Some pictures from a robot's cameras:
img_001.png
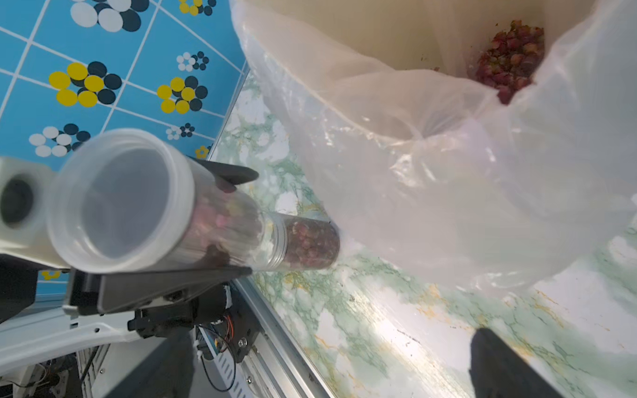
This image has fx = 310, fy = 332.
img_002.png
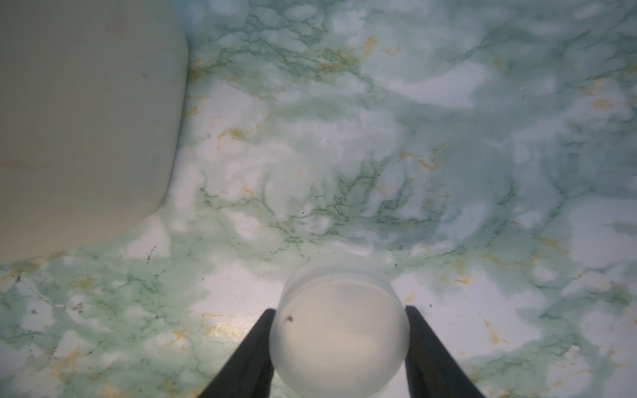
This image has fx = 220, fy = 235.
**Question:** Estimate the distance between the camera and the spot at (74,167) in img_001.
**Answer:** 5.1 inches.

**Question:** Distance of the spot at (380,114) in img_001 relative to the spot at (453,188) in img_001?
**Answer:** 1.4 inches.

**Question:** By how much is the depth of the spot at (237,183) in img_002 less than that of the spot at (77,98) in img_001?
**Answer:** 14.8 inches.

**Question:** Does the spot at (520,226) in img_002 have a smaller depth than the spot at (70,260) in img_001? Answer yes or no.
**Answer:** No.

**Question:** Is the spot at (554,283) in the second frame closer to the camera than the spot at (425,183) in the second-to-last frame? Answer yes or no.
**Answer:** No.

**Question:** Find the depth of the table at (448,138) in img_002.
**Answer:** 6.3 inches.

